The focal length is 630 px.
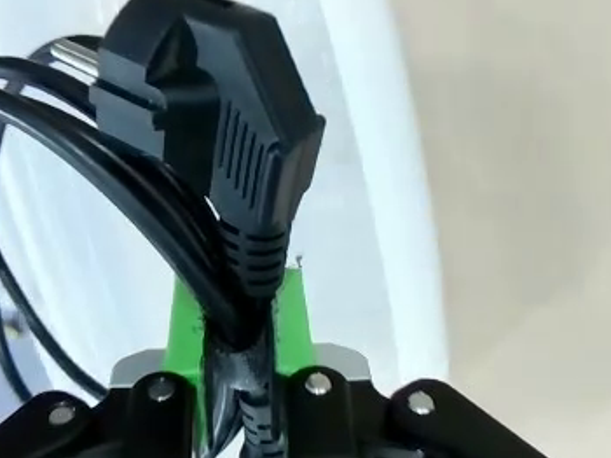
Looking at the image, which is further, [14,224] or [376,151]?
[14,224]

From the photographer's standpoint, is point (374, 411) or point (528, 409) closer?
point (374, 411)

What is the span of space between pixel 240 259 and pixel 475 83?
204 mm

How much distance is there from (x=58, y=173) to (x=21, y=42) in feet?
0.249

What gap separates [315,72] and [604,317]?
0.201 metres

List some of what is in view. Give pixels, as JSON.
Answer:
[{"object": "black power cable", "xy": [210, 123]}]

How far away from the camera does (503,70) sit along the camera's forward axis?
0.941ft

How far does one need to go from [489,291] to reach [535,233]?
0.043 m

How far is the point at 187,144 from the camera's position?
11.8 cm

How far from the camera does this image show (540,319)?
0.330 m

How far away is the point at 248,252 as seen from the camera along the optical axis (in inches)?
5.13

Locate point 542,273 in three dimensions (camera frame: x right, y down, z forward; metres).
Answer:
(0.125, 0.024, 0.319)

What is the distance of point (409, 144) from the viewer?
1.051ft

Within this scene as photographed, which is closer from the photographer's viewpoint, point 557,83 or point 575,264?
point 557,83

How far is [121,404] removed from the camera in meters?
0.110

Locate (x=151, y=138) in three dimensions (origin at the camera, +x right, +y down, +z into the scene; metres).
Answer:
(-0.029, -0.017, 0.116)

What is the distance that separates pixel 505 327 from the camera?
1.116 feet

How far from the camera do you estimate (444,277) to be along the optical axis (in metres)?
0.343
